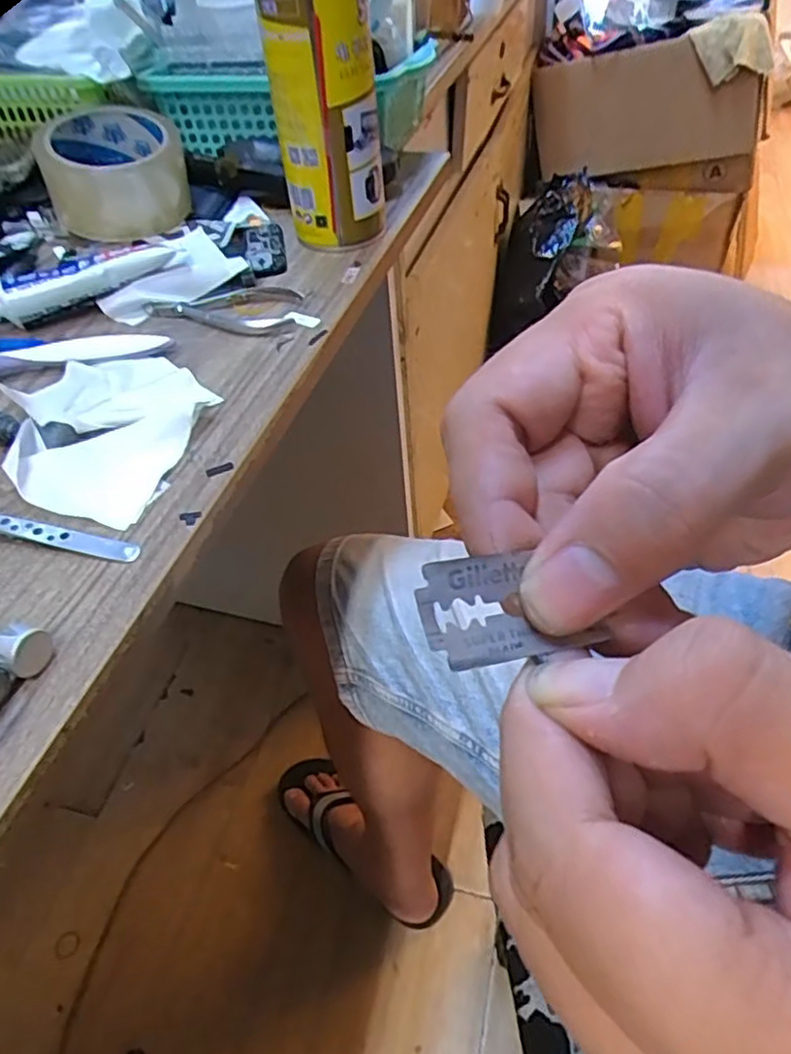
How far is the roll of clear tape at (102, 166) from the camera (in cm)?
52.2
